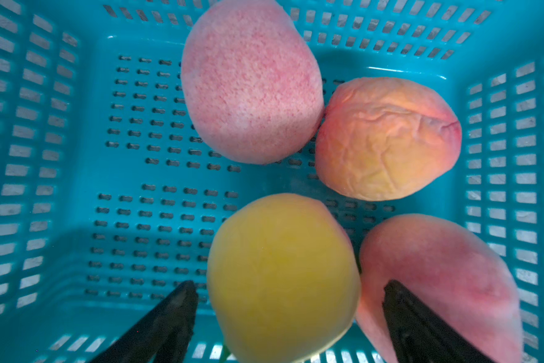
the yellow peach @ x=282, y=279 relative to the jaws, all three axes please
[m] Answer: It's 0.004 m to the left, 0.019 m up and 0.008 m back.
